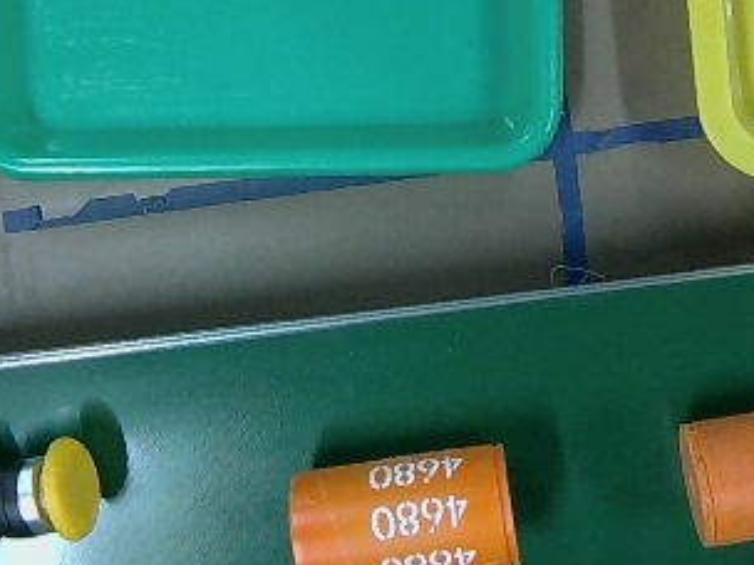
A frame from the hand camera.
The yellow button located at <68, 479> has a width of 24 mm.
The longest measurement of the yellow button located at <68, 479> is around 38 mm.
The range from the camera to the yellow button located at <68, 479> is 441 mm.
